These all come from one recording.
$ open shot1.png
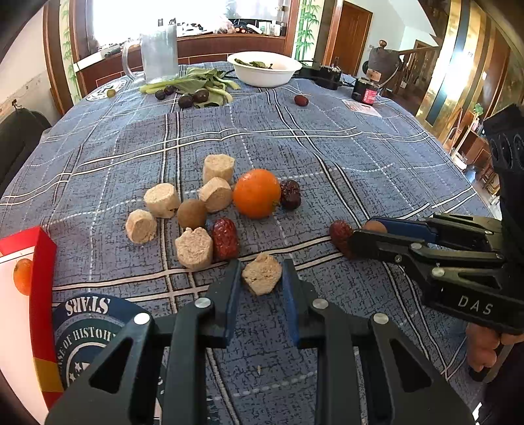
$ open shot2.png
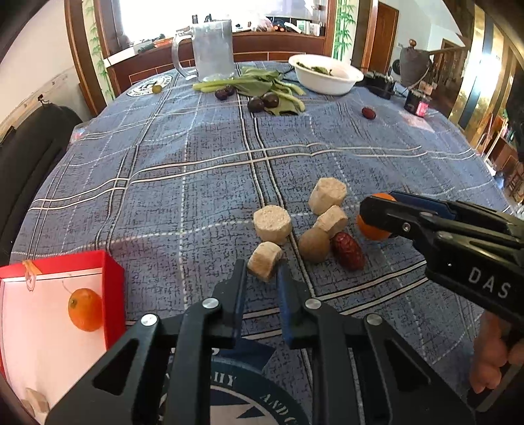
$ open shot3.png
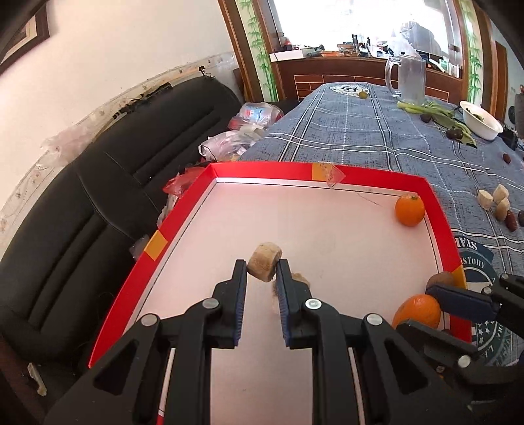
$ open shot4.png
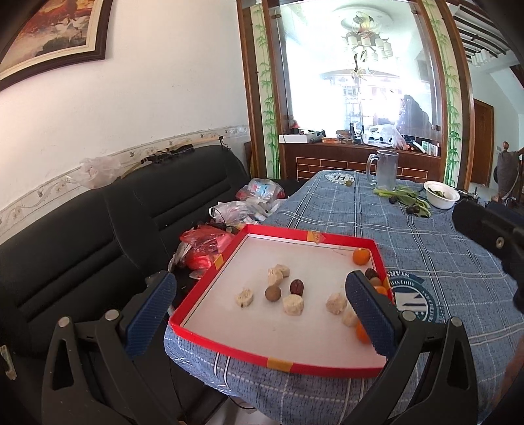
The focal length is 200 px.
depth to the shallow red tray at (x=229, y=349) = 17 centimeters
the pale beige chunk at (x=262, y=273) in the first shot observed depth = 11 centimeters
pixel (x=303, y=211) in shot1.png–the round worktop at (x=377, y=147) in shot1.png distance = 18 centimeters
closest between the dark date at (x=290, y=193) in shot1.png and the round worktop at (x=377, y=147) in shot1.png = The dark date
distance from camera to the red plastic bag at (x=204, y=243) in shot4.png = 78 centimeters
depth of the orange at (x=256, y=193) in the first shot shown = 13 centimeters
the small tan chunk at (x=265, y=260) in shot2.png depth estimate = 11 centimeters
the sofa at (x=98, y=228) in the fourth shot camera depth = 63 centimeters
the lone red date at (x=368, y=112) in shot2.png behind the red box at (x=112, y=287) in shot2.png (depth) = 16 centimeters
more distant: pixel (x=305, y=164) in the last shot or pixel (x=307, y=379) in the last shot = Pixel (x=305, y=164) in the last shot
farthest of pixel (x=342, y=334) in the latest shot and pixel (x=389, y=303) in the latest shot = Pixel (x=342, y=334) in the latest shot
